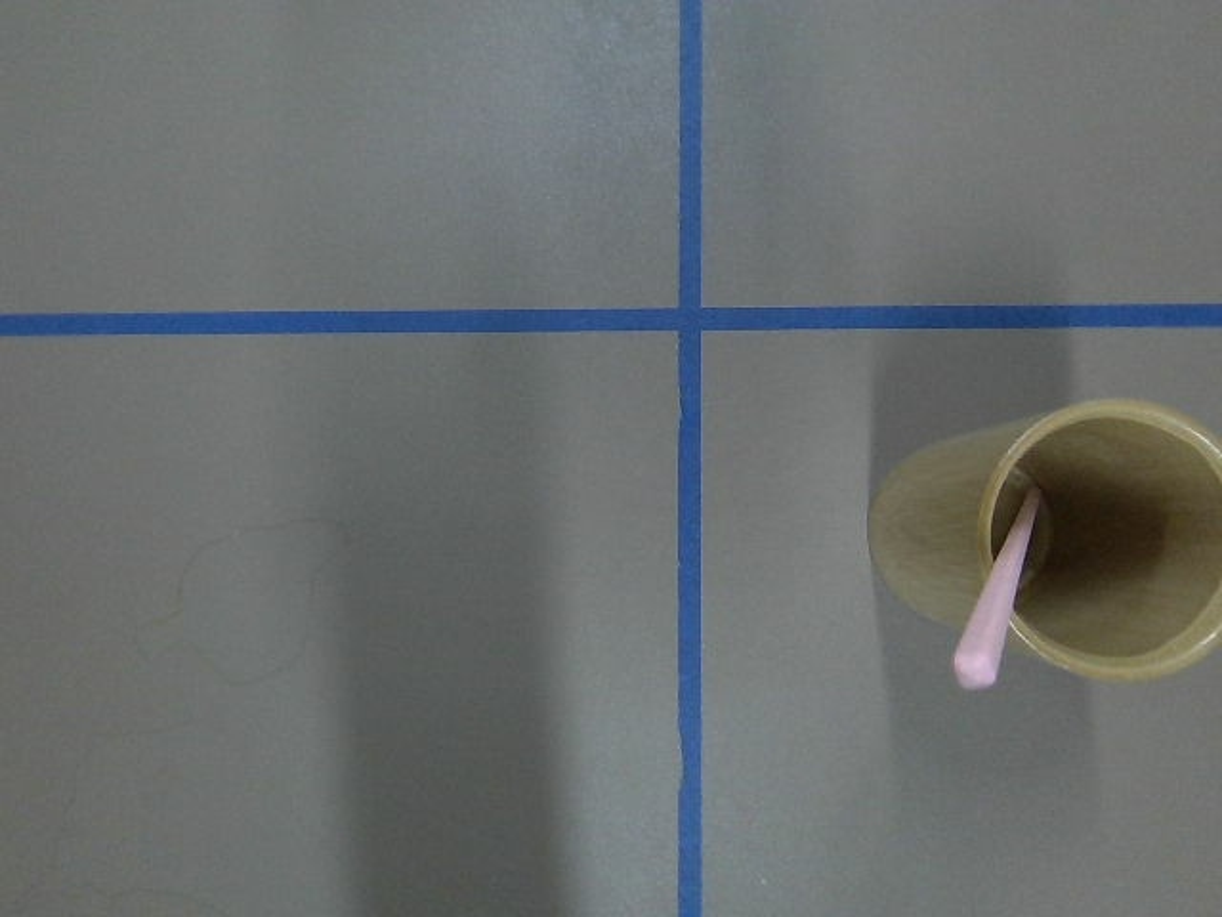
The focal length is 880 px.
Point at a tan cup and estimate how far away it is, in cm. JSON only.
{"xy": [1117, 602], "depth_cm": 29.7}
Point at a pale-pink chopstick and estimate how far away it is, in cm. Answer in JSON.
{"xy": [978, 654], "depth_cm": 17.6}
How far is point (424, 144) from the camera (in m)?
0.395
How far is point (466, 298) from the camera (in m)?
0.391
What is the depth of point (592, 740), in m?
0.380
